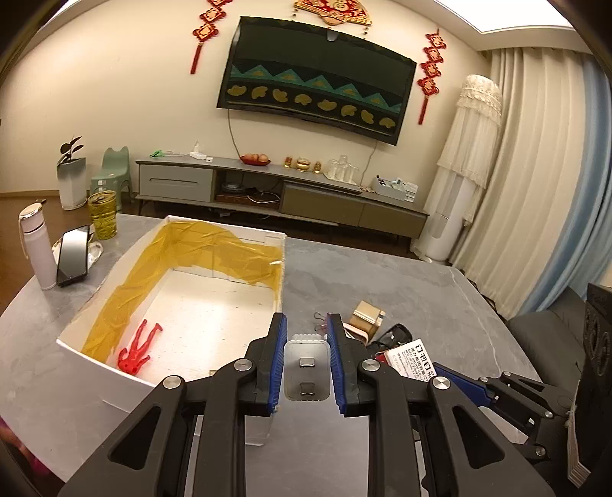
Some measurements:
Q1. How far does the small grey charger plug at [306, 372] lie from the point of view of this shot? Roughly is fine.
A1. roughly 10 cm

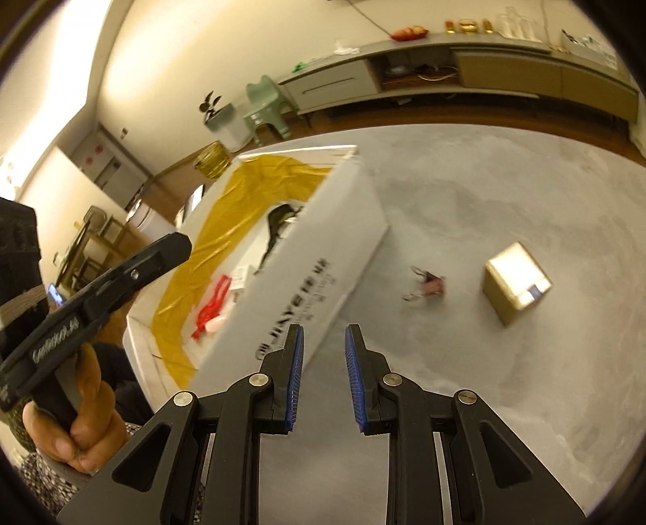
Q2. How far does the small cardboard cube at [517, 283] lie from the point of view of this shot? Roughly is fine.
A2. roughly 15 cm

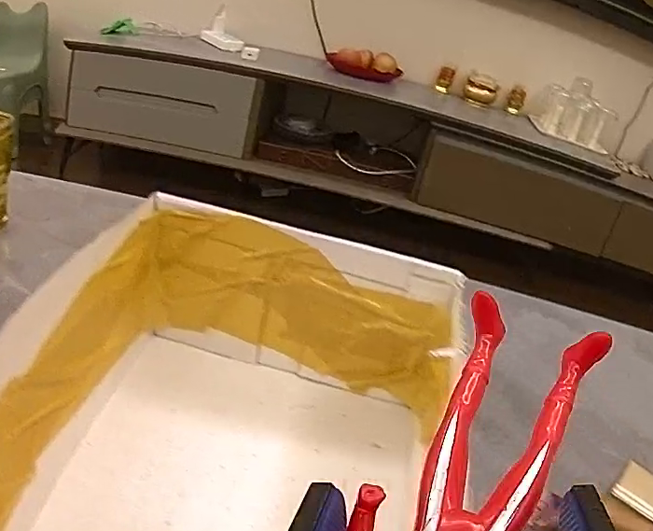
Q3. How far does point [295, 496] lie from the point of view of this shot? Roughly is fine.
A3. roughly 34 cm

